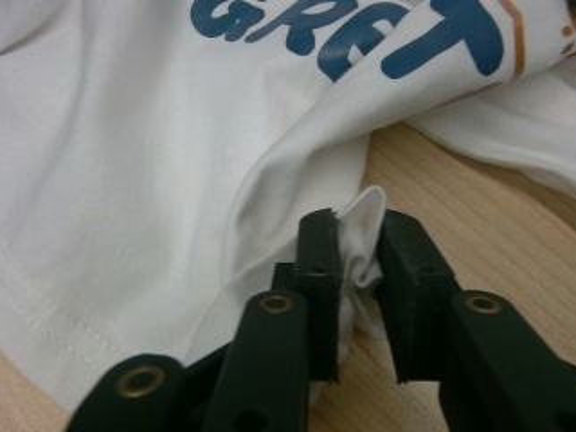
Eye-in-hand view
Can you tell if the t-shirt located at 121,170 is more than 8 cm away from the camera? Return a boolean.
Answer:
True
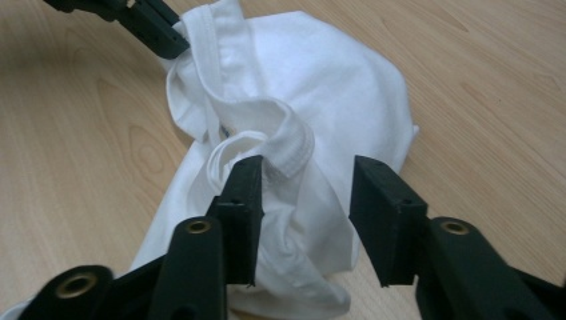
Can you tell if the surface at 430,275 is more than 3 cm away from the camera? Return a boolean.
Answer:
True
